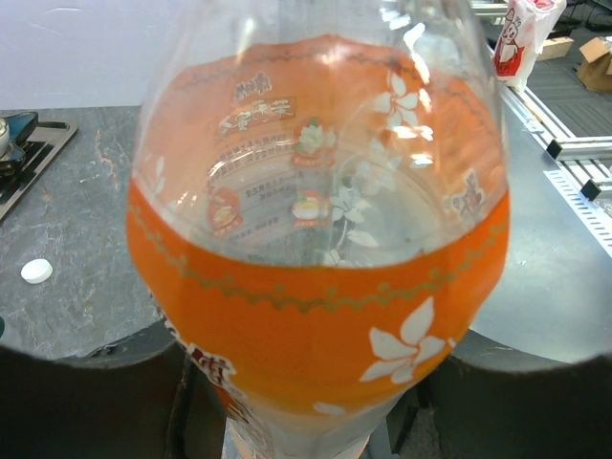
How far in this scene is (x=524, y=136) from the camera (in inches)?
29.04

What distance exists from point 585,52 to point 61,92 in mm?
2903

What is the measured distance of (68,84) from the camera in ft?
2.476

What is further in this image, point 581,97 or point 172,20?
point 581,97

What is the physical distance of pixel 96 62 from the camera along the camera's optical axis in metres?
0.732

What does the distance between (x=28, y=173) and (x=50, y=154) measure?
5.4cm

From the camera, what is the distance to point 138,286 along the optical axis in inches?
19.00

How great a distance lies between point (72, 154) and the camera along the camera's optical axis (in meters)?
0.658

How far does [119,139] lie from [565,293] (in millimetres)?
767

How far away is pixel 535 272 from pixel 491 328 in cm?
12.5

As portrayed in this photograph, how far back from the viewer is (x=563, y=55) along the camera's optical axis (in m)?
2.688

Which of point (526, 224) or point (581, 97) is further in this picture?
point (581, 97)

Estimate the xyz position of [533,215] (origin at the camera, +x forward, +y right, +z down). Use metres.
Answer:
(0.591, 0.352, -0.025)

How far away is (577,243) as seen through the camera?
1.826 ft

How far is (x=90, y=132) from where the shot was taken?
0.701 m

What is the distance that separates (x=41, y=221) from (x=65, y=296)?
0.156 meters

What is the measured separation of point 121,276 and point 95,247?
7.2 centimetres

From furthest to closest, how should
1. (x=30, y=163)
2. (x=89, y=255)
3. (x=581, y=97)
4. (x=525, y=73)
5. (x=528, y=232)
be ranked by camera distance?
(x=581, y=97) > (x=525, y=73) > (x=30, y=163) > (x=528, y=232) > (x=89, y=255)

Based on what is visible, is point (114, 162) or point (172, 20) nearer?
point (114, 162)

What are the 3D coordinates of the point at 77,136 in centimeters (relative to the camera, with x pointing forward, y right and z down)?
(69.3, -43.6, -17.7)

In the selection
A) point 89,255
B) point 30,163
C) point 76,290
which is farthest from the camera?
point 30,163

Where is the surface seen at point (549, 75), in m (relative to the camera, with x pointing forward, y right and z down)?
(2.481, 1.594, -1.046)

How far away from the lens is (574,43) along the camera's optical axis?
9.199ft
